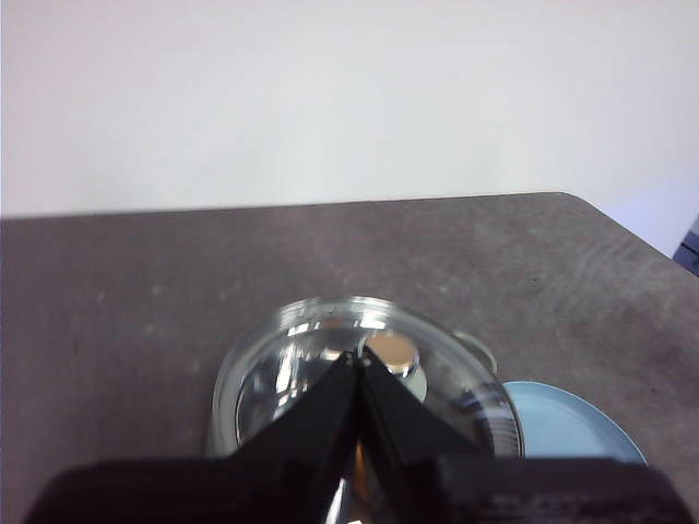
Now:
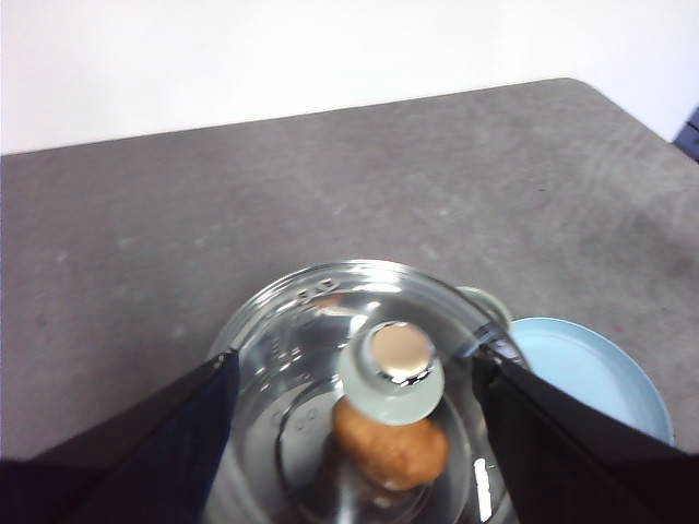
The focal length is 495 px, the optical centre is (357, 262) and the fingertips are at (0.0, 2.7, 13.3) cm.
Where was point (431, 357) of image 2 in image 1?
[418, 361]
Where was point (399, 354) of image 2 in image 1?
[390, 354]
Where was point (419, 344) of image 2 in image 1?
[408, 349]
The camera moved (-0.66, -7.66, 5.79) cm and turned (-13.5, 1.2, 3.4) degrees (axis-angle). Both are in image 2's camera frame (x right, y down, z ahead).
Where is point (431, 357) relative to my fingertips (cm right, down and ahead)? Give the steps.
In image 1: (418, 361)
Lens distortion: small
Without the rotation = (418, 361) rotated by (13.5, -1.2, -3.4) degrees = (409, 240)
Disparity in y = 240 - 357 = -117 px
Pixels from centre = 240 - 262 = -22 px
Depth = (focal length * move down - pixels from centre * move ahead) / disparity = (495 * (-7.66) - (-22) * 5.79) / (-117) = (-3791.7 - (-127.38)) / (-117) = -3664.32 / (-117) = 31.3 cm
Right of the camera = (x - centre x) * depth / focal length = (431 - 357) * 31.3 / 495 = 4.7 cm
Down from the camera = (y - centre y) * depth / focal length = (357 - 262) * 31.3 / 495 = 6.0 cm
Offset = (right, down, depth) - fingertips = (4.7, 6.0, 31.3) - (0.0, 2.7, 13.3) = (4.7, 3.3, 18.0) cm
Between the fingers? no
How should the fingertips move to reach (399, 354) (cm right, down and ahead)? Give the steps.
In image 1: (390, 354)
Lens distortion: small
Without the rotation = (390, 354) rotated by (13.5, -1.2, -3.4) degrees = (381, 235)
Disparity in y = 235 - 354 = -119 px
Pixels from centre = 235 - 262 = -27 px
Depth = (focal length * move down - pixels from centre * move ahead) / disparity = (495 * (-7.66) - (-27) * 5.79) / (-119) = (-3791.7 - (-156.33)) / (-119) = -3635.37 / (-119) = 30.5 cm
Right of the camera = (x - centre x) * depth / focal length = (399 - 357) * 30.5 / 495 = 2.6 cm
Down from the camera = (y - centre y) * depth / focal length = (354 - 262) * 30.5 / 495 = 5.7 cm
Offset = (right, down, depth) - fingertips = (2.6, 5.7, 30.5) - (0.0, 2.7, 13.3) = (2.6, 3.0, 17.2) cm
Between the fingers? no
